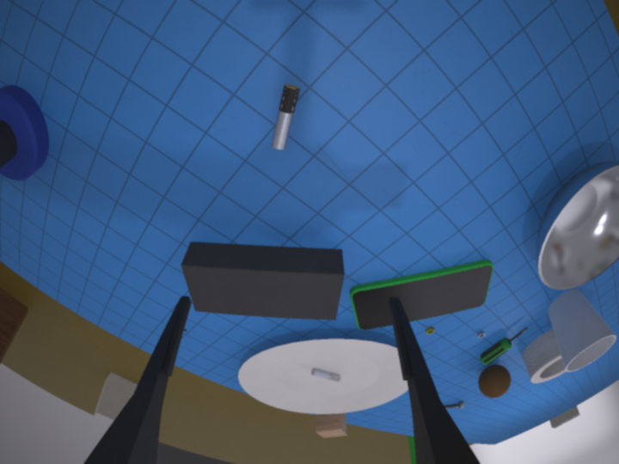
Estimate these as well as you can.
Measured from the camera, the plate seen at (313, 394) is 47.6 centimeters away.
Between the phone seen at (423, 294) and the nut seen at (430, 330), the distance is 7.9 centimeters.
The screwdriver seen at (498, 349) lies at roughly 38.4 centimeters from the camera.
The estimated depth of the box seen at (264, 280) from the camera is 26.2 centimeters.
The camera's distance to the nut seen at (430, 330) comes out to 35.7 centimeters.
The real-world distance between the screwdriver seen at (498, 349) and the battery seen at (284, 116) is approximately 41.9 centimeters.
